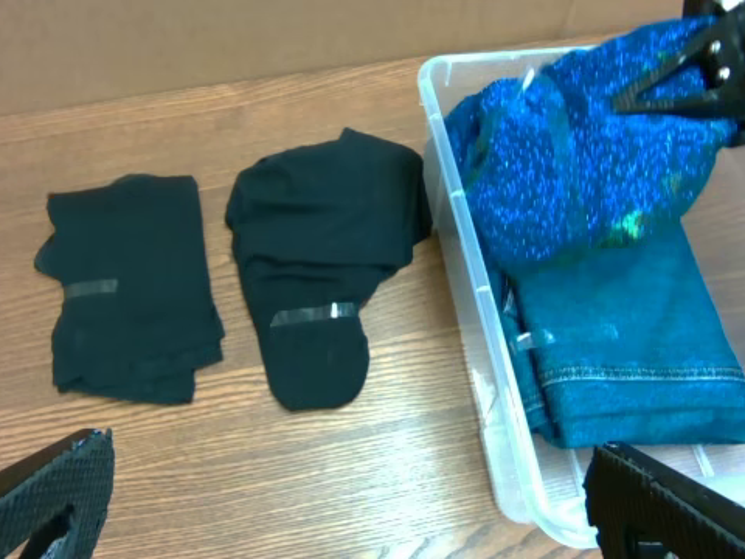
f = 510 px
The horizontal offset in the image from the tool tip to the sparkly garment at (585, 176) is 0.163 m right.
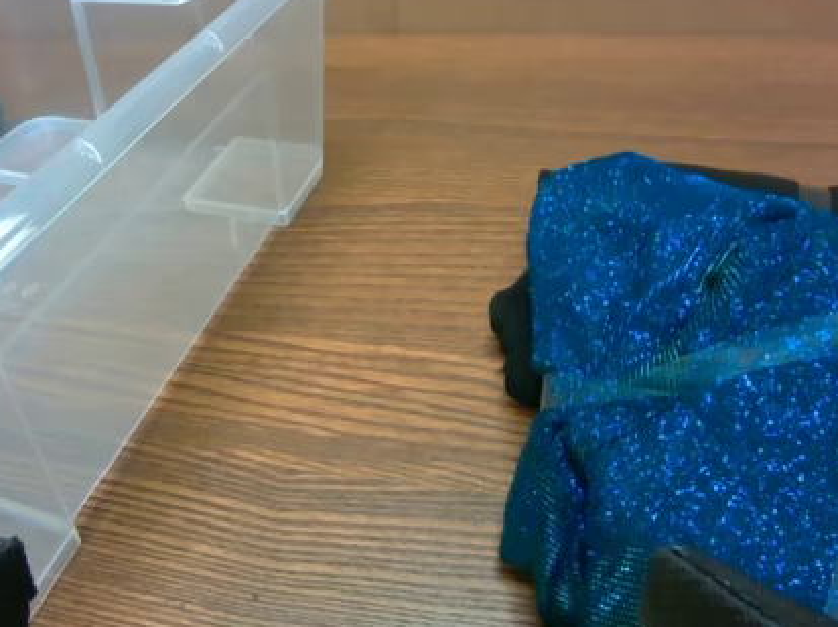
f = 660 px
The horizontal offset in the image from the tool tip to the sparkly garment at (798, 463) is 0.120 m right.
